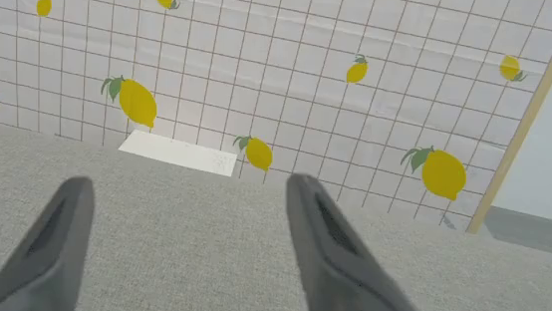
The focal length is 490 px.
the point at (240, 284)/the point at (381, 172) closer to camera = the point at (240, 284)
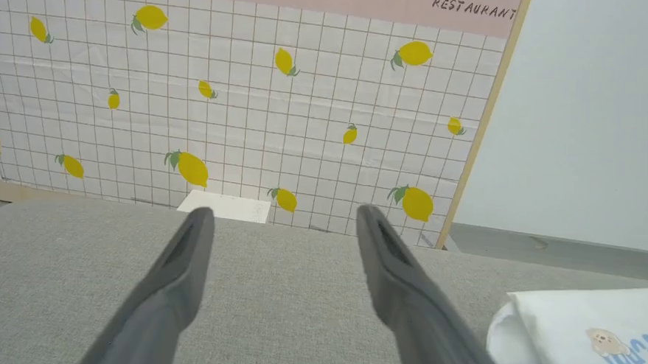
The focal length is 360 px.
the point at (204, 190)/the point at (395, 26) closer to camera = the point at (395, 26)
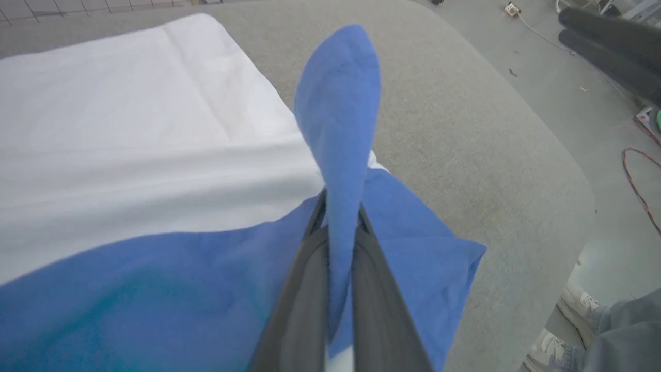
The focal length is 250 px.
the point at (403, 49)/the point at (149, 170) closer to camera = the point at (149, 170)
